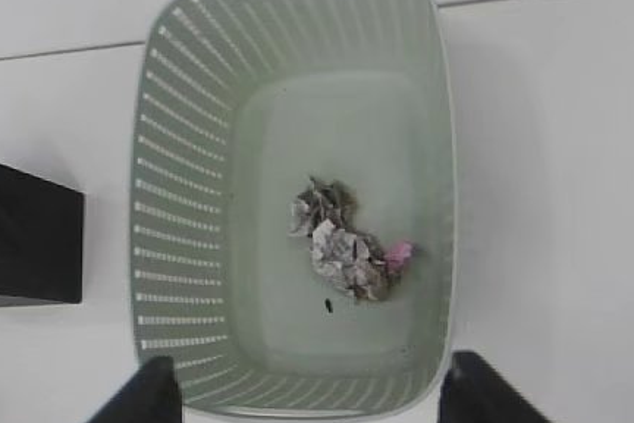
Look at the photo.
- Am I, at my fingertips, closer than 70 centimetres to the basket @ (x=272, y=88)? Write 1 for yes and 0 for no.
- 1
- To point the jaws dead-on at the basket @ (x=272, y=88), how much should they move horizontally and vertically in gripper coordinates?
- left: 1.4 centimetres, down: 3.3 centimetres
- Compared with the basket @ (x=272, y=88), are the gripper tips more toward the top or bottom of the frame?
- bottom
